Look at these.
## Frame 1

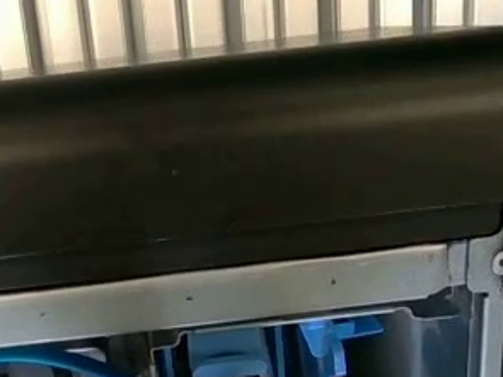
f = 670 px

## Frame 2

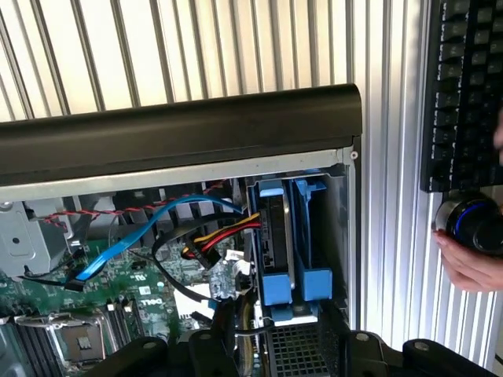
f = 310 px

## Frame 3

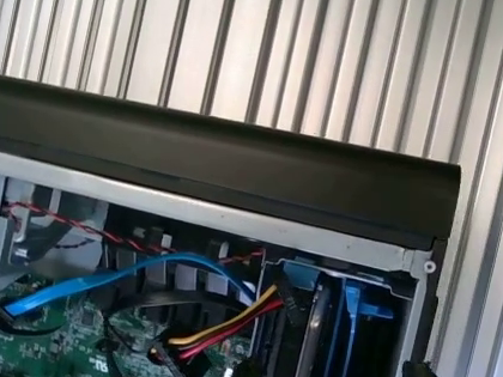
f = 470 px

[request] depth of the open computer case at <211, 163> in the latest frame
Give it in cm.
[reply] Close to 21.3 centimeters.
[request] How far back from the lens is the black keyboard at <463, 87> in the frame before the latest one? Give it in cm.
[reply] Roughly 32.0 centimeters from the viewpoint.
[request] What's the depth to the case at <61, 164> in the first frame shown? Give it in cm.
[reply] Depth: 11.6 centimeters.
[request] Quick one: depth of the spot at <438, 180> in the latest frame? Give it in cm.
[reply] It's roughly 18.7 centimeters from the lens.
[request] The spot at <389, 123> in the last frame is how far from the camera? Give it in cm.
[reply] About 35.9 centimeters.
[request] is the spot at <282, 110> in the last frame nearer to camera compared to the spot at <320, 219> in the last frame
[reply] No.
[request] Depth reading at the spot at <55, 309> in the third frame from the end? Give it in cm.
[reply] 12.3 centimeters, roughly.
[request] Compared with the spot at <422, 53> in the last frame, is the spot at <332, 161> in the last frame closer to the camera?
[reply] Yes.
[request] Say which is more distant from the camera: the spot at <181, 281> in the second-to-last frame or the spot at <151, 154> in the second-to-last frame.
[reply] The spot at <181, 281> in the second-to-last frame is further.
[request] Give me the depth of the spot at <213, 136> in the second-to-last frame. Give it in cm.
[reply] It's about 18.7 centimeters away.
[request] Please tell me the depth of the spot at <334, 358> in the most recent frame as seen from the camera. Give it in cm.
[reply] It's roughly 23.1 centimeters from the lens.
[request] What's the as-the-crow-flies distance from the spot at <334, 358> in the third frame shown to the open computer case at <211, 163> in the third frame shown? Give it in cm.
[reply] That's roughly 11.4 centimeters.
